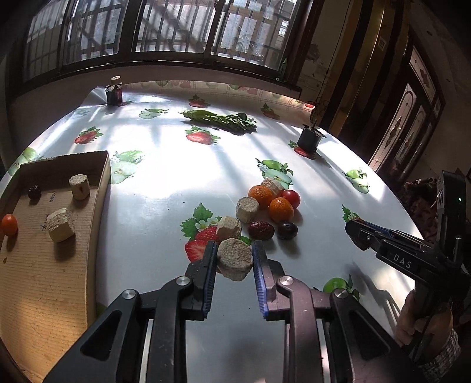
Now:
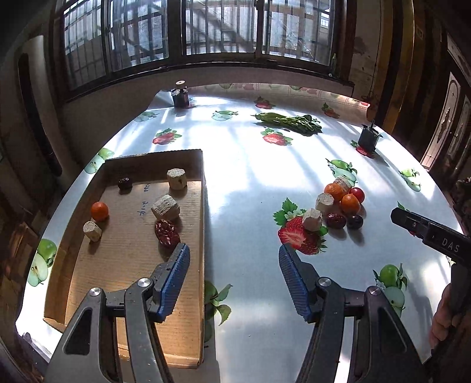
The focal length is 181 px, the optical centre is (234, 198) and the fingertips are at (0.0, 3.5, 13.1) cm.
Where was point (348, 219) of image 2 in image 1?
[278, 228]
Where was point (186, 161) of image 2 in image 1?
[93, 165]
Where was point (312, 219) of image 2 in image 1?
[227, 230]
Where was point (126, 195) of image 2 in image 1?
[34, 206]
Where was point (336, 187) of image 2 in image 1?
[262, 190]
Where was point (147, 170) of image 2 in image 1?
[57, 176]
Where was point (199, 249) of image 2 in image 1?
[87, 271]
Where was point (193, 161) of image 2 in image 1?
[101, 163]
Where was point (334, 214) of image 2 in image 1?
[258, 223]
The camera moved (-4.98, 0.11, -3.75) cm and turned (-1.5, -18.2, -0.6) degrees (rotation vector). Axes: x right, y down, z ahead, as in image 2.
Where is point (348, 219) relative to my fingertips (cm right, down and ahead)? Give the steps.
Same point in image 1: (278, 228)
Lens distortion: too large to triangulate
Depth ≈ 22.6 cm
Right of the camera ≈ 16.7 cm
Down from the camera ≈ 3.1 cm
From the fingertips = (right, down, depth) - fingertips = (16.7, 3.1, 22.6) - (0.0, 3.5, 13.1) = (16.7, -0.4, 9.5) cm
Would the fingertips close on that exact spot? no
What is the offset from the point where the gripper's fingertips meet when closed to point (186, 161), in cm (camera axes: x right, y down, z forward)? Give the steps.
Same point in image 1: (93, 165)
Lens distortion: too large to triangulate
Depth ≈ 30.0 cm
Right of the camera ≈ -8.3 cm
Down from the camera ≈ -6.3 cm
From the fingertips = (right, down, depth) - fingertips = (-8.3, -6.3, 30.0) - (0.0, 3.5, 13.1) = (-8.3, -9.8, 16.9) cm
Would the fingertips close on that exact spot? no
